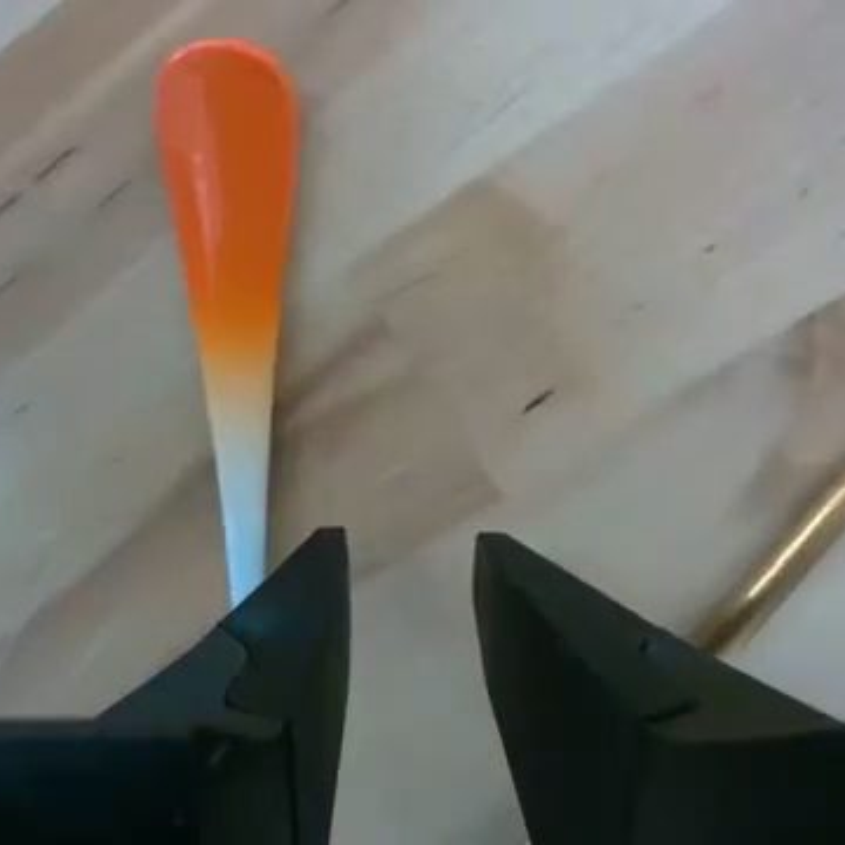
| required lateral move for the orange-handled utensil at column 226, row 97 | left |
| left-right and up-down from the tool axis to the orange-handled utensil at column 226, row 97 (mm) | left 25 and up 62 |
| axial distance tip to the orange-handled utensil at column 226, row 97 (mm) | 7 |
